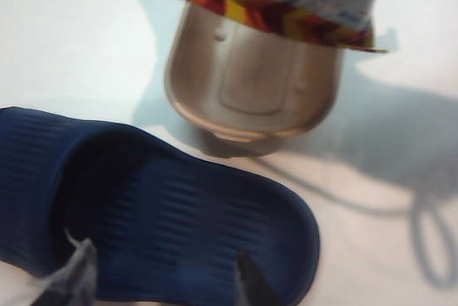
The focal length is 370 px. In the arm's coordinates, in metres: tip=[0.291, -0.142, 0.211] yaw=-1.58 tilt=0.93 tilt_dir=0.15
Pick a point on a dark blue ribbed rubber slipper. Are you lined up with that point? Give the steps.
Dark blue ribbed rubber slipper: at (168, 217)
Spot straight below the gripper: (240, 271)
Error right in the image ≈ -0.044 m
Error up in the image ≈ 0.032 m
Image right, in the arm's axes = (cos(yaw), sin(yaw)) = (cos(-1.58), sin(-1.58)) = (-0.009, -1.000)
Image up, in the arm's axes = (-sin(yaw), cos(yaw)) = (1.000, -0.009)
Move = error right × image right + error up × image up = -0.044 × (-0.009, -1.000) + 0.032 × (1.000, -0.009) = (0.032, 0.044) m
New position = tip + move = (0.291, -0.142) + (0.032, 0.044) = (0.323, -0.098) m
Distance to move = √(0.032² + 0.044²) = 0.054 m
Lined up (within 0.02 m)? 0.054 ≥ 0.02, so no
